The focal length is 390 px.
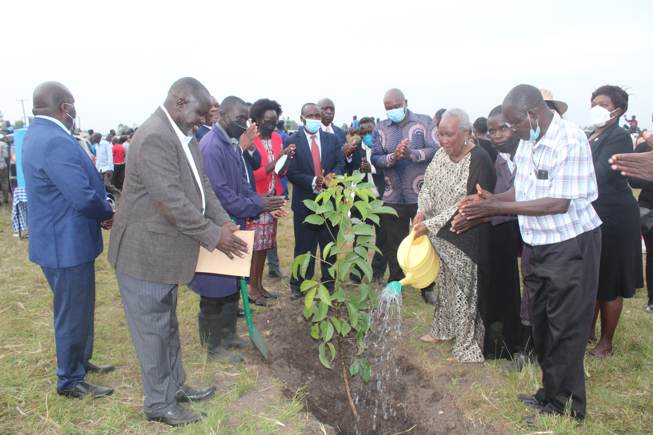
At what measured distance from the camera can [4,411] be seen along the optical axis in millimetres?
2650

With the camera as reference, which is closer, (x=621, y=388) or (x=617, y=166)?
(x=617, y=166)

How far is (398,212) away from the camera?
15.6 feet

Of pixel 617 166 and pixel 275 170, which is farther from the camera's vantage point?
pixel 275 170

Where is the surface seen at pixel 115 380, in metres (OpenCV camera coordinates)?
(-1.64, 1.27, 3.07)

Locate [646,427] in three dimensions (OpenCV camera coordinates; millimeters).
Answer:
(1980, 1303, 2445)

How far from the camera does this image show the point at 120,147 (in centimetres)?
1131

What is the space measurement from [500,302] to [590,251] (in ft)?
3.38

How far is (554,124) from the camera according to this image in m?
2.33

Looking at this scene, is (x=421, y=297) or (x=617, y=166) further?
(x=421, y=297)

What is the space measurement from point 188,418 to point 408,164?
3.34 meters

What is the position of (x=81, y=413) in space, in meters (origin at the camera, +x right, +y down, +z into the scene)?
(-1.65, 1.32, 2.65)

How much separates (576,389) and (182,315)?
3495 mm

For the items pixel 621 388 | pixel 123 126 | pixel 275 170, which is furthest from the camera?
pixel 123 126

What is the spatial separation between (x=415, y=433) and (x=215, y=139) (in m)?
2.72

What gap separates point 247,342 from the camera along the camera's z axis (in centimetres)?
363

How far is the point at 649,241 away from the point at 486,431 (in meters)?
3.04

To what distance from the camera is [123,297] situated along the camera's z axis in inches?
95.6

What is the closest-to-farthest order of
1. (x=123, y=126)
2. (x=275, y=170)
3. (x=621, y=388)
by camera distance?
(x=621, y=388), (x=275, y=170), (x=123, y=126)

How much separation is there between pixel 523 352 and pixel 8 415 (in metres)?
3.77

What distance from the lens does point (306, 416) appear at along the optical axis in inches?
106

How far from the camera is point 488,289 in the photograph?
3219 millimetres

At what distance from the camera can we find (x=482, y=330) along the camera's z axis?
3.31m
